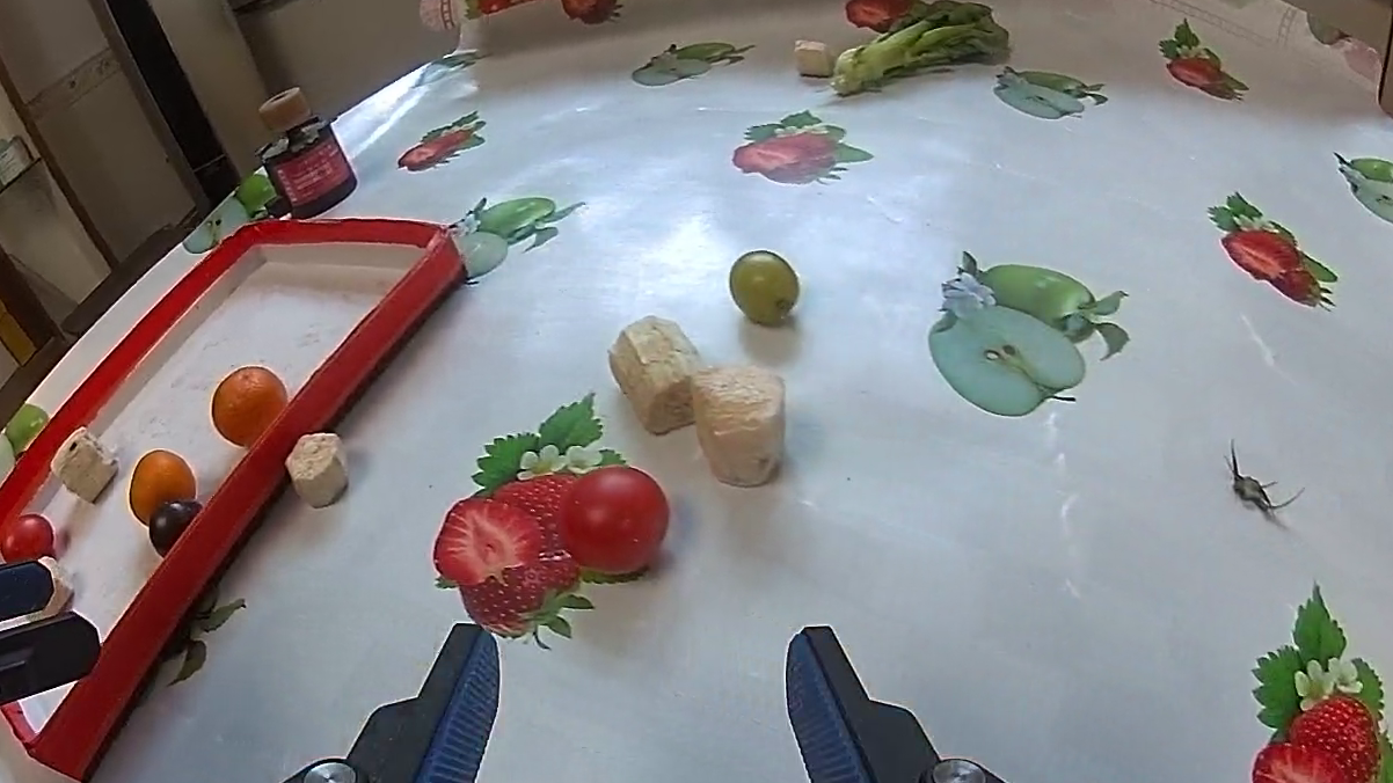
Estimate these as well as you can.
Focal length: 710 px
To remove the part of the red-rimmed tray seen at <377, 328> from the shot by discarding one half, right or left, which half goes? Answer: Left
Sweeping a ruler's edge bottom-to-top across the picture, which object does it meet first, the green fruit seen at <765, 287> or the red tomato seen at <614, 519>? Answer: The red tomato
